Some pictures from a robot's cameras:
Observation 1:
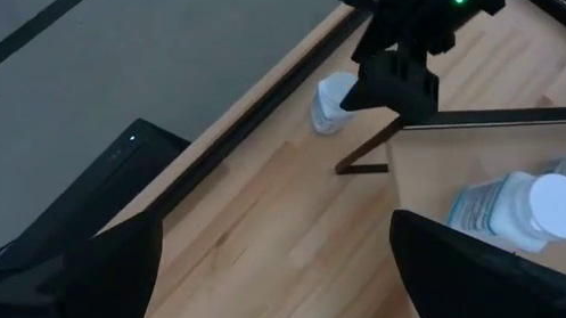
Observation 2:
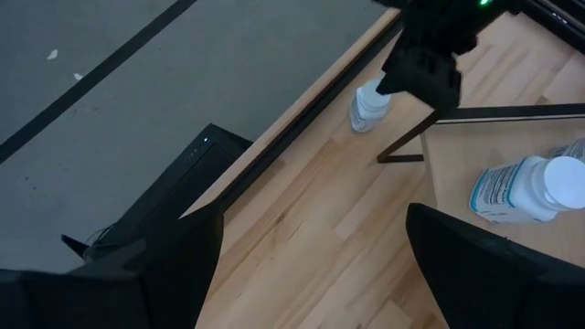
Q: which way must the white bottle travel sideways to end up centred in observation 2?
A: left
